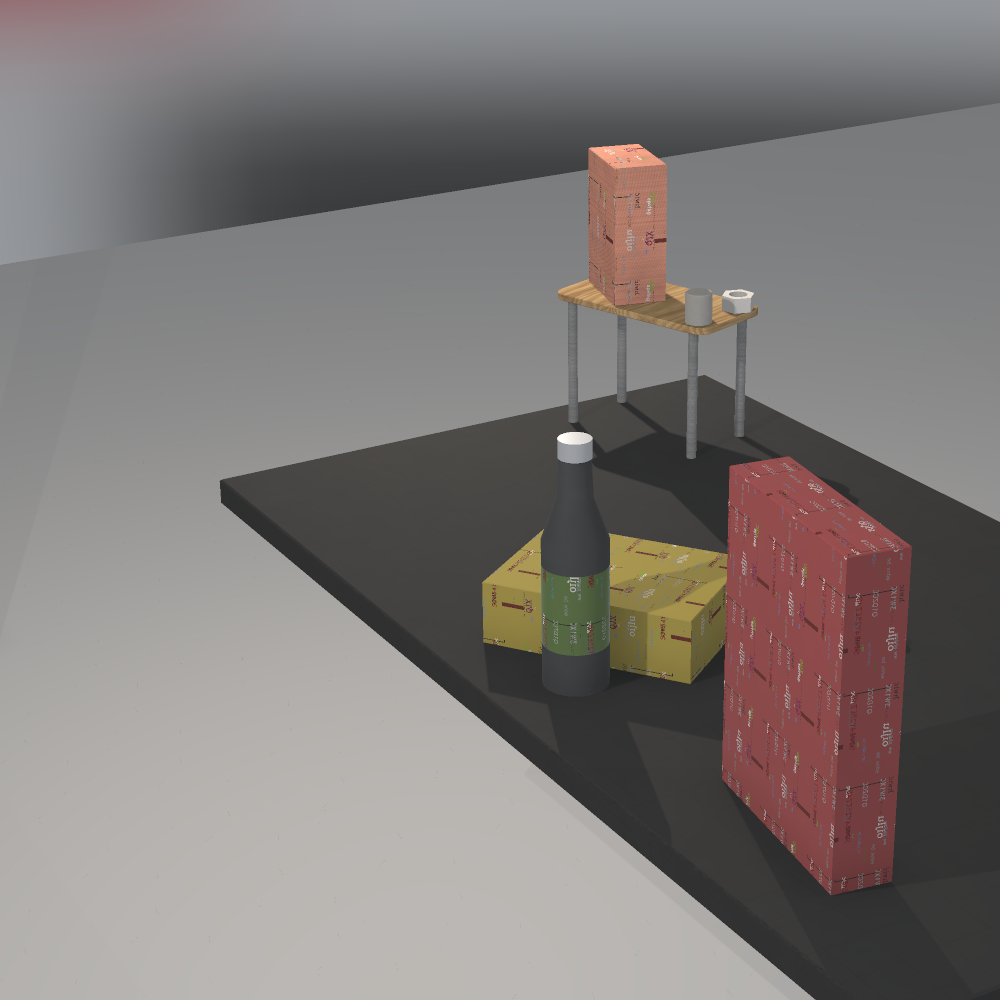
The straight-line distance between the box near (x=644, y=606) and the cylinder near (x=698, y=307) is 0.5 m.
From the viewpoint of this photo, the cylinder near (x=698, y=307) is 2.4 m away.
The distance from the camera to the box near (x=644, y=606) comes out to 2.0 m.
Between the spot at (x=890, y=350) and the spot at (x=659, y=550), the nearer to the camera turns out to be the spot at (x=659, y=550).
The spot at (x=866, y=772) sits 1.6 m from the camera.
